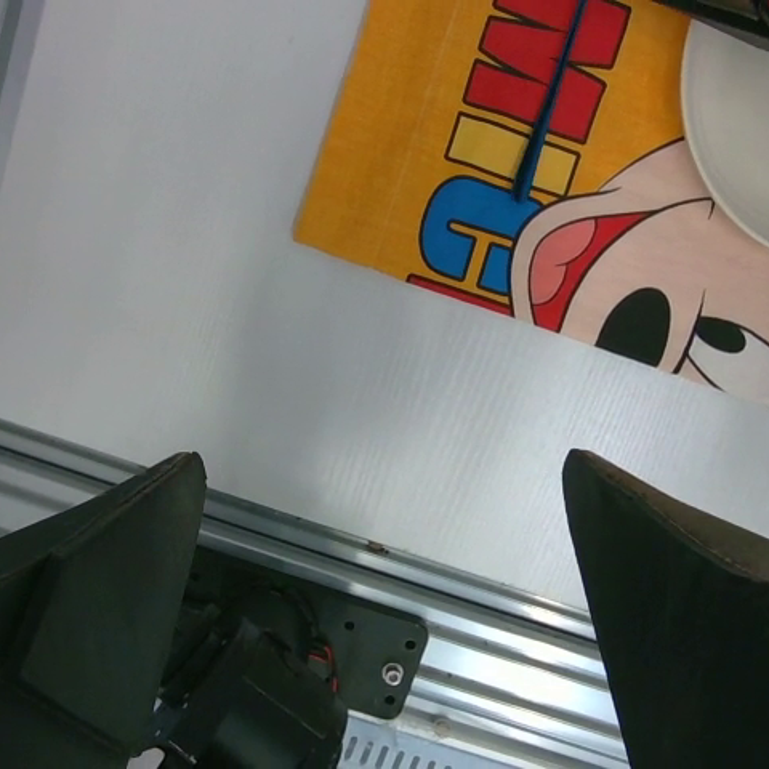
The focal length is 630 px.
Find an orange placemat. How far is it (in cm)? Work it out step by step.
Position in the image: (620, 260)
Opposite edges: (584, 341), (682, 56)
Size in the image = √((682 - 584)² + (341 - 56)²) = 301 px
True size ≈ 16.6 cm
Distance from the camera = focal length × true size / size in the image = 630 × 16.6 / 301 = 34.7 cm
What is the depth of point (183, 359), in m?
0.373
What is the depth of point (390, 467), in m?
0.383
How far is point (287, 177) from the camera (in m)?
0.356
